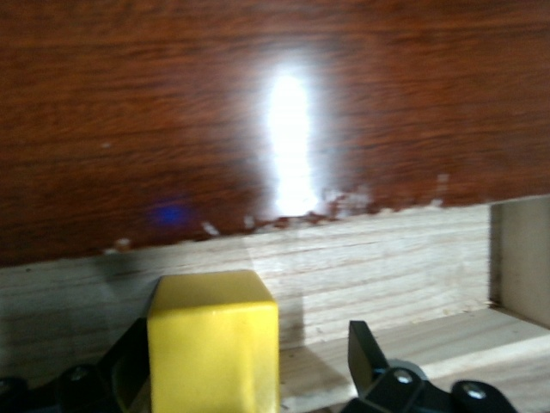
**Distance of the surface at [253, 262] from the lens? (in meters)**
~0.180 meters.

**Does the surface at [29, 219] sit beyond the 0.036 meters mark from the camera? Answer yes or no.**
Yes.

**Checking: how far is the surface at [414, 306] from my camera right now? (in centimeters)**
~20.6 centimeters.

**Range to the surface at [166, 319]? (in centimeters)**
~11.4 centimeters.

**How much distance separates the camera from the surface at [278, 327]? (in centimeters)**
~12.6 centimeters.

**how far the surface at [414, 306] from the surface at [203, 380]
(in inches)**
~5.6 inches.

